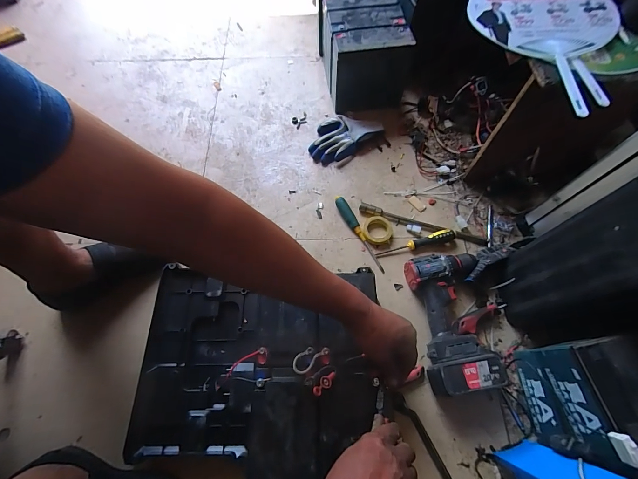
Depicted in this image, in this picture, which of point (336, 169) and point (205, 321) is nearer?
point (205, 321)

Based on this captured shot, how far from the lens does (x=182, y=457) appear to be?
0.488m

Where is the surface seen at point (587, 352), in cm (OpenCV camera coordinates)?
(34.1, 14.3, 37.8)

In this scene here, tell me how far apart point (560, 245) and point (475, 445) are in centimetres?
35.8

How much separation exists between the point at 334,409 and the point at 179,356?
307 mm

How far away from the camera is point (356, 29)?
0.672 meters

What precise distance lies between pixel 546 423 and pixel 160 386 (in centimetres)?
64.6

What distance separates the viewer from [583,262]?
406mm

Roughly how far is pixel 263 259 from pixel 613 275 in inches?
16.77

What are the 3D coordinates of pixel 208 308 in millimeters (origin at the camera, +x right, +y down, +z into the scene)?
(-217, 136, 586)

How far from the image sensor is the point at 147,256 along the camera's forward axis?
606mm

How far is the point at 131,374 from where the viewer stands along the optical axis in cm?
58.1

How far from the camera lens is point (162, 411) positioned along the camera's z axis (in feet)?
1.663

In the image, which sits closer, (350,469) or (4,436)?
(350,469)

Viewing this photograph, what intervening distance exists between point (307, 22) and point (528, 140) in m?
0.740

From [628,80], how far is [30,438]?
111.1cm

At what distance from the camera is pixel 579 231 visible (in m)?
0.414

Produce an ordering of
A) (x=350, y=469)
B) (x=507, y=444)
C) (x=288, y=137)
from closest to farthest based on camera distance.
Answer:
(x=350, y=469) → (x=507, y=444) → (x=288, y=137)

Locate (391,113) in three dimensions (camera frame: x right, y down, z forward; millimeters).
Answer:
(192, -332, 787)

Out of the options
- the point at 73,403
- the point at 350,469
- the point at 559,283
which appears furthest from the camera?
the point at 73,403

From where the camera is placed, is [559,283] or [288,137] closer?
[559,283]

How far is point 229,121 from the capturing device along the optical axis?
0.803 metres

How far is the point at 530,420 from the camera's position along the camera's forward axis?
514mm
